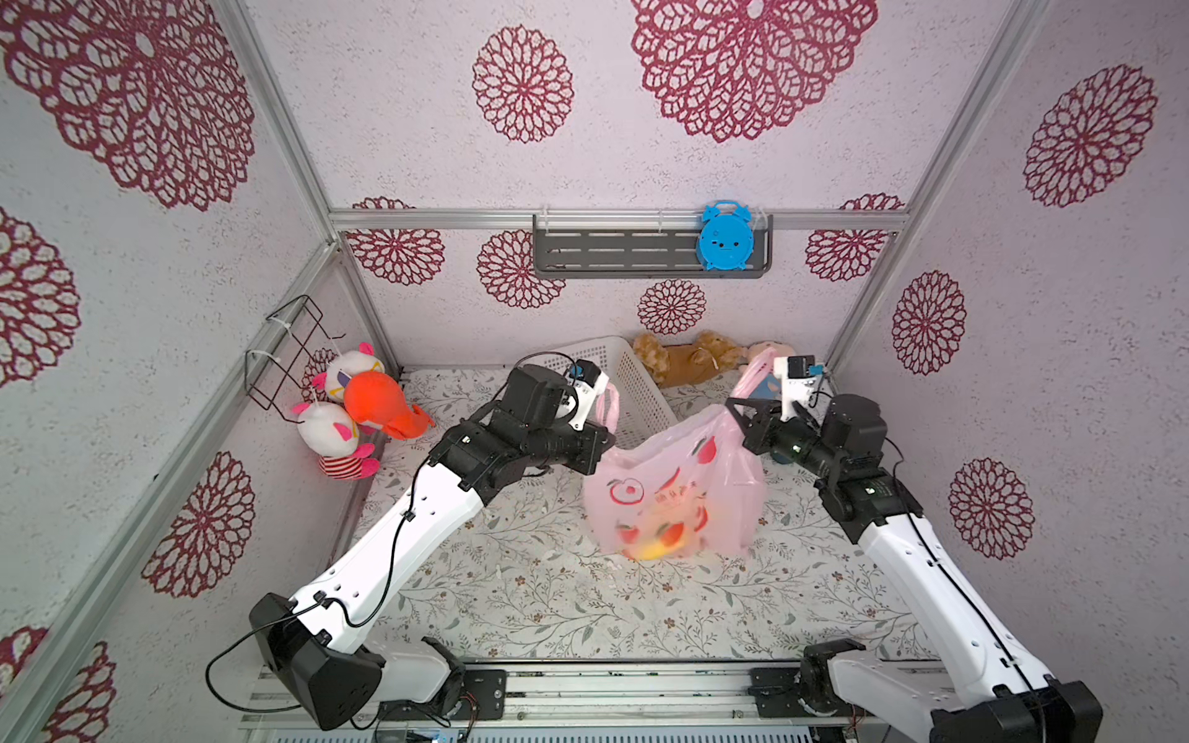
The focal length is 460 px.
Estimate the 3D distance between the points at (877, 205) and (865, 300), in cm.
22.8
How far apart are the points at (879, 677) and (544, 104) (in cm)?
99.9
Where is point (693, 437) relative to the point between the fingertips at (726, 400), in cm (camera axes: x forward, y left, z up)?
0.8, 5.1, -6.0
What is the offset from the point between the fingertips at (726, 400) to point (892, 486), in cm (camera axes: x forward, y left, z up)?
-18.9, -14.1, -10.7
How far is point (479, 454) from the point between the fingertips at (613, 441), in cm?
27.1
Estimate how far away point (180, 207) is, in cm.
62.4
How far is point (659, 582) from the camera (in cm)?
87.5
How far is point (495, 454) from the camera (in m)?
0.478
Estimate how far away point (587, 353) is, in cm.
116.2
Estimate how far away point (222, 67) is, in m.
0.697
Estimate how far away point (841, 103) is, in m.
0.807
